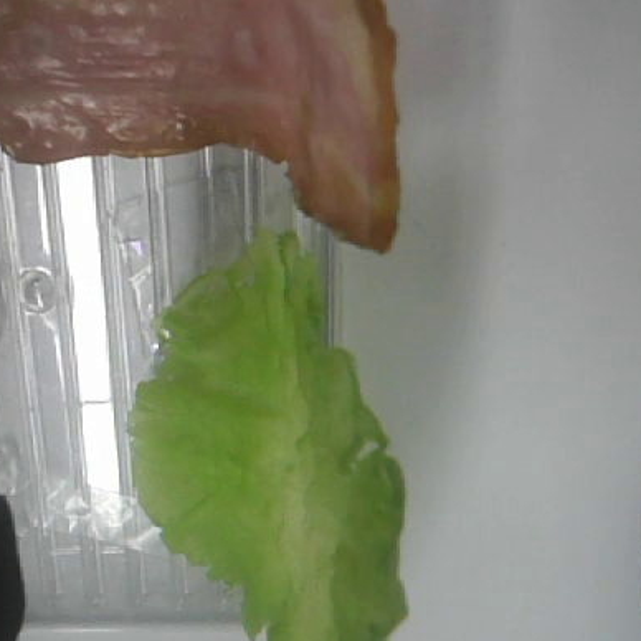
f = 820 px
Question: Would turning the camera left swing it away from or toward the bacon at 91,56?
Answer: Toward

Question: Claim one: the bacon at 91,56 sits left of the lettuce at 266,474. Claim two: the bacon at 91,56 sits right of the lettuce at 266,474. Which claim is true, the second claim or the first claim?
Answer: The first claim

